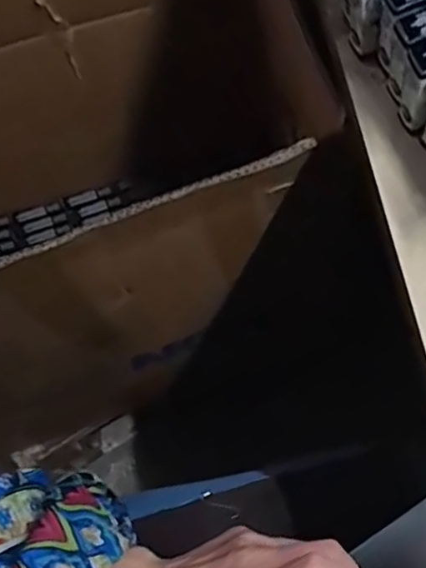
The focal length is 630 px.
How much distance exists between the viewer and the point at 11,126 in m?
0.89

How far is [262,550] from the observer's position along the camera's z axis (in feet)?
1.09

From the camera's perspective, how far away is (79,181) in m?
0.97

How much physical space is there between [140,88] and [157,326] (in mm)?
357

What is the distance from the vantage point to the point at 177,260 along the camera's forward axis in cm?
57.0

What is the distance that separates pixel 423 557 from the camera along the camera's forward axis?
352mm

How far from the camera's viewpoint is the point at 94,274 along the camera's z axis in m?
0.54

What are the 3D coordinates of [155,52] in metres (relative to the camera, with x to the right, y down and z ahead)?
(-0.059, -0.266, 0.847)

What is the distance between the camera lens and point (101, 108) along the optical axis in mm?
900

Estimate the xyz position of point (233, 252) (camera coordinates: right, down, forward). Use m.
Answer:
(0.022, -0.024, 0.596)

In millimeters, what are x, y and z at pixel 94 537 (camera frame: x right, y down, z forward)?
(-68, 148, 358)

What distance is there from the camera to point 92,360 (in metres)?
0.69

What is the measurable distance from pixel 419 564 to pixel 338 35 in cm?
36.3

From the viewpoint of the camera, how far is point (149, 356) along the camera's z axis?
2.400ft
